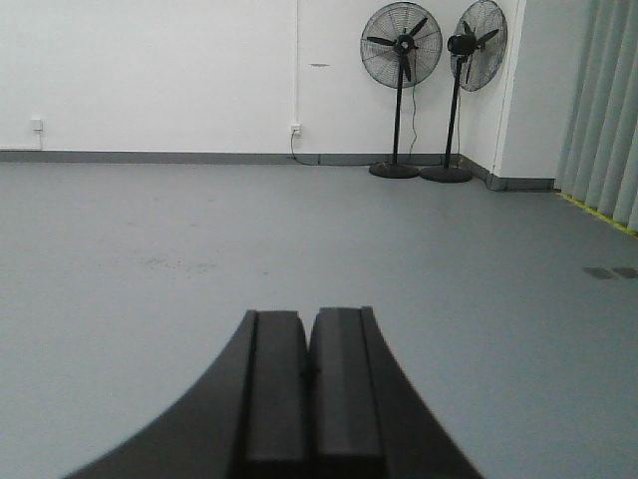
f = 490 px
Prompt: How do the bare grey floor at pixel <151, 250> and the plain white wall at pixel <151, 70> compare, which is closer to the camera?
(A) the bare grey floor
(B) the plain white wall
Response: A

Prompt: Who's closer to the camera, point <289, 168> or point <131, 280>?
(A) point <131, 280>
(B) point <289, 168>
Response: A

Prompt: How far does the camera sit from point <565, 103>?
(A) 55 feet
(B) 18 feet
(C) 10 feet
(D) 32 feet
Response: C

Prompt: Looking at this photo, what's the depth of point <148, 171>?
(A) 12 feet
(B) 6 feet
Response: A

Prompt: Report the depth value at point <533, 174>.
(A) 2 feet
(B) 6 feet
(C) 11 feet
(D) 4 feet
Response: C

